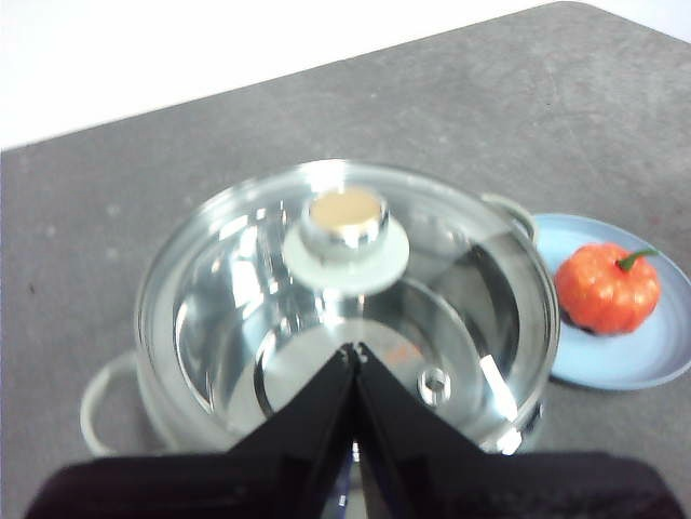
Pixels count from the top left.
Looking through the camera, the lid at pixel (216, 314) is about 34 cm away.
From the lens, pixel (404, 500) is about 7 cm away.
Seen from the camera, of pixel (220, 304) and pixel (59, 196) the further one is pixel (59, 196).
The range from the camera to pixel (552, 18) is 95 cm.
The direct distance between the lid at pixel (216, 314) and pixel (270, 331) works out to 7 cm.
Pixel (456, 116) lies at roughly 69 cm from the camera.
